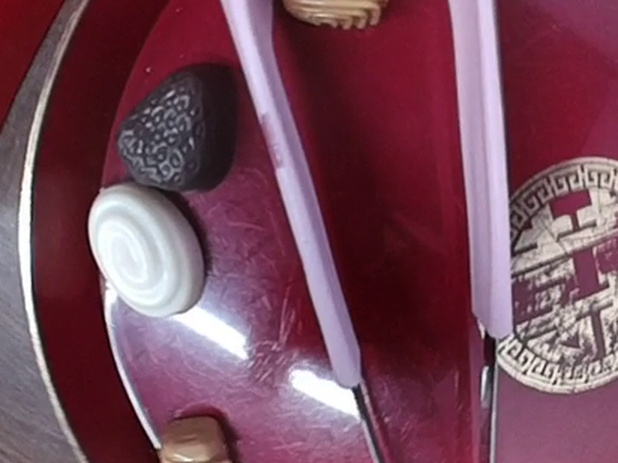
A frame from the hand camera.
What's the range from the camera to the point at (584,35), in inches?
Roughly 4.7 in.
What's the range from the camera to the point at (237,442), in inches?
Roughly 5.7 in.
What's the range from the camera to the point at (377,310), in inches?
Roughly 5.3 in.
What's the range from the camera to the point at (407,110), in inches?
Roughly 5.0 in.
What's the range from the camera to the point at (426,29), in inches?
Roughly 4.8 in.
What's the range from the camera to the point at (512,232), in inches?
Roughly 5.1 in.
